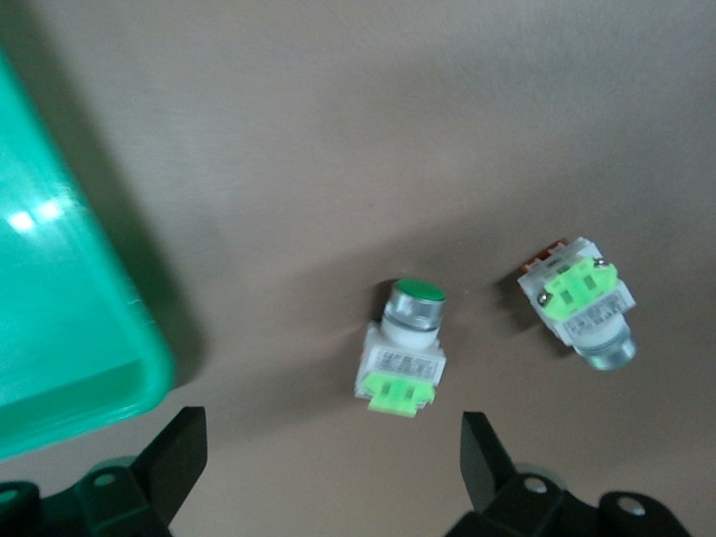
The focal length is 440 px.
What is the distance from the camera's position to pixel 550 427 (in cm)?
25.7

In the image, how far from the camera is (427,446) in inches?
10.19

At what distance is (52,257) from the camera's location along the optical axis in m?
0.214

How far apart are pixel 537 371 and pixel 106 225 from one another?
24.0cm

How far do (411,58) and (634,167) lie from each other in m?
0.120

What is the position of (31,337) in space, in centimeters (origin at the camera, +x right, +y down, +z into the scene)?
(-17.5, 3.4, 22.9)

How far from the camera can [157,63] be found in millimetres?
188

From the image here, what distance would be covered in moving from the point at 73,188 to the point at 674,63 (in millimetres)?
270

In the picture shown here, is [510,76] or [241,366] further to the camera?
[241,366]

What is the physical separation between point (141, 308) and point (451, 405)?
17.3 cm

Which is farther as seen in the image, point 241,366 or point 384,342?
point 241,366

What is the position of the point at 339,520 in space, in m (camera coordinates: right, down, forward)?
(-0.014, 0.158, 0.275)

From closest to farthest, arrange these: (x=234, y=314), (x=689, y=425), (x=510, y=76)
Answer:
(x=510, y=76) < (x=234, y=314) < (x=689, y=425)

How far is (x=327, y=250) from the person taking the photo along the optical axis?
0.716 ft

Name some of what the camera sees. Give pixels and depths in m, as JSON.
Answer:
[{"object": "green tray", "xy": [68, 336], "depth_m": 0.229}]

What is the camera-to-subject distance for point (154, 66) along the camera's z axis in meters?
0.188

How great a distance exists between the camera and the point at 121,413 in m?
0.216

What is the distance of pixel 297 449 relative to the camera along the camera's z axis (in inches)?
10.10
